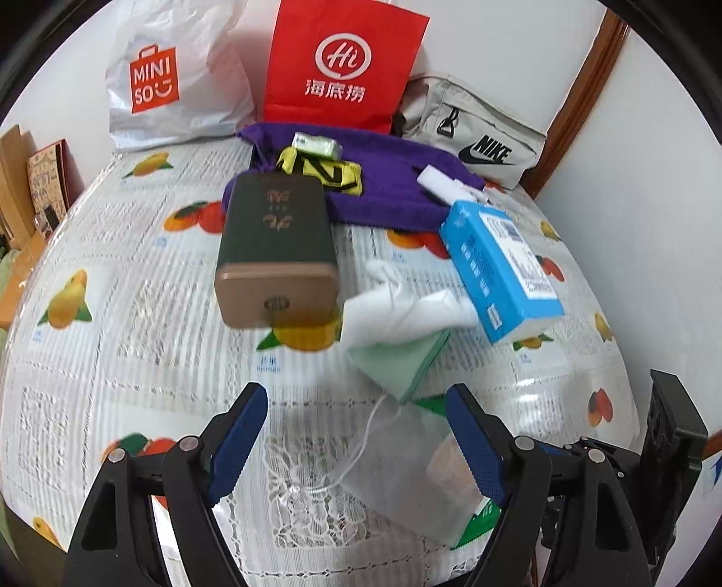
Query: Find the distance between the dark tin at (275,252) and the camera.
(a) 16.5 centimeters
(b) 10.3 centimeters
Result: (a)
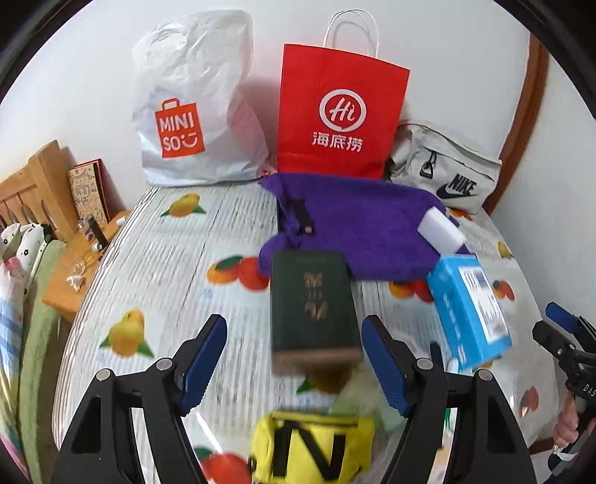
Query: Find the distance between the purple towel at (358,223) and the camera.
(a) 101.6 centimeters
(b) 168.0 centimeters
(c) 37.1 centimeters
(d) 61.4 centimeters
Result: (c)
